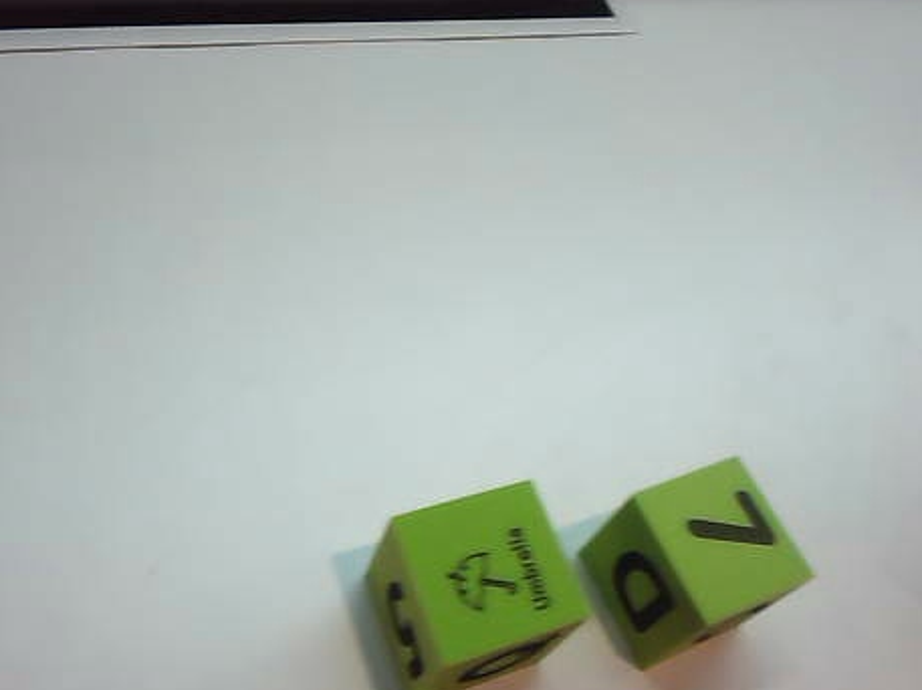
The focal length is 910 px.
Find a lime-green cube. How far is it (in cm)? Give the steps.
Location: (475, 588)
Opposite edges: (382, 619), (561, 554)
Size in pixels = sqrt((561 - 382)**2 + (619 - 554)**2) = 190 px
Actual size ~ 6.5 cm
Depth = focal length * actual size / size in pixels = 910 * 6.5 / 190 = 31.1 cm
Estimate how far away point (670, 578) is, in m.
0.308
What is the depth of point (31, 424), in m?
0.328
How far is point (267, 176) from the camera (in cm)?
41.9
